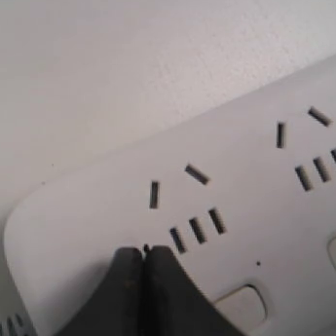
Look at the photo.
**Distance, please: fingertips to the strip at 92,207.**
~2.9 centimetres

